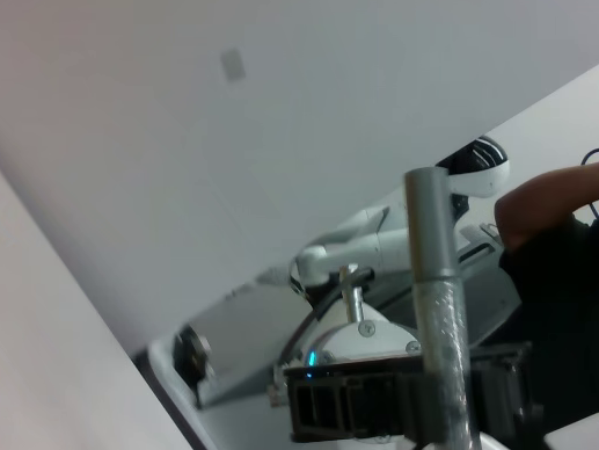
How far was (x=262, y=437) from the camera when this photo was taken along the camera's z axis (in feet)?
7.011

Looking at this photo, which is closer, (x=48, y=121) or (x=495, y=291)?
(x=48, y=121)

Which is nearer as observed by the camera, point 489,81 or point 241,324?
point 489,81

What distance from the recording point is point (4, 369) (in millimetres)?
551

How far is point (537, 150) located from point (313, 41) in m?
1.713

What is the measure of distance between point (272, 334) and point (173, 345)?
0.460 metres

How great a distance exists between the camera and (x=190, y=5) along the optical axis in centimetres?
72.1

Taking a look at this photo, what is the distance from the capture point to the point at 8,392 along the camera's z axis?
54.1 centimetres

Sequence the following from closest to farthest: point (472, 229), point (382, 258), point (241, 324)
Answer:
point (382, 258), point (472, 229), point (241, 324)

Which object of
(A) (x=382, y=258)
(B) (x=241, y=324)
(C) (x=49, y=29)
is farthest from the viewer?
(B) (x=241, y=324)

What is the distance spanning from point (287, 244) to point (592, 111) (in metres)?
1.767

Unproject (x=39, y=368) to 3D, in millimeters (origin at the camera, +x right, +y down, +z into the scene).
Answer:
(-221, 122, 597)

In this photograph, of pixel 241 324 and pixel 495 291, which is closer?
pixel 495 291

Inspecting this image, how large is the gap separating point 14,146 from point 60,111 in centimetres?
6.5

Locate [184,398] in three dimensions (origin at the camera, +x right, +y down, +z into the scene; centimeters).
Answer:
(-33.1, 50.1, 202.8)

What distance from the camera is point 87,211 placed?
772mm

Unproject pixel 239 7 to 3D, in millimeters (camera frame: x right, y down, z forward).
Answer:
(-61, -221, 722)

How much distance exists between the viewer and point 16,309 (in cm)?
61.6

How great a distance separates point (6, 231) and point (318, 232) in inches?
12.61

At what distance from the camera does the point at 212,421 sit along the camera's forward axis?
212.3cm

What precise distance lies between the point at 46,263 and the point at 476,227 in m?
1.654

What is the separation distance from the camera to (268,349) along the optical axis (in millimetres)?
2275

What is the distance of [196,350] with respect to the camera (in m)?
2.212
